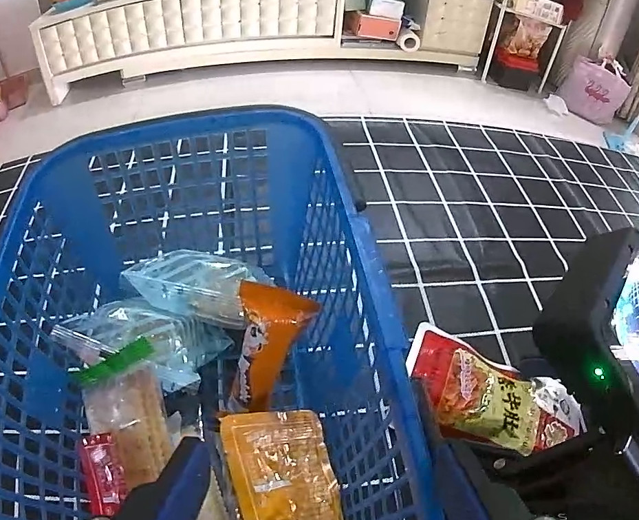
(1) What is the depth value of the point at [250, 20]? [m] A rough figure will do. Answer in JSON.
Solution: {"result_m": 1.3}
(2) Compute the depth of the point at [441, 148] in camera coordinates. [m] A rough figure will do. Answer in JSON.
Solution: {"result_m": 0.4}
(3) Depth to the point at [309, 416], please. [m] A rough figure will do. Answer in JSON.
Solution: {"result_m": 0.2}
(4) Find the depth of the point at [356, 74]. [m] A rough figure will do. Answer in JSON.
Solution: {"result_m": 1.5}
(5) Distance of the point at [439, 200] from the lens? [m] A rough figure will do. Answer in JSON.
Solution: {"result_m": 0.4}
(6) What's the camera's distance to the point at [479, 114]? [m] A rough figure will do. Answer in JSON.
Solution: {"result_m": 1.4}
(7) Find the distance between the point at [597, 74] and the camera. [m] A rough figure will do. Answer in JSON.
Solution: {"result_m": 1.4}
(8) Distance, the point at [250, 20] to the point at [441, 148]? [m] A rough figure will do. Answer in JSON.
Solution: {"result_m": 1.2}
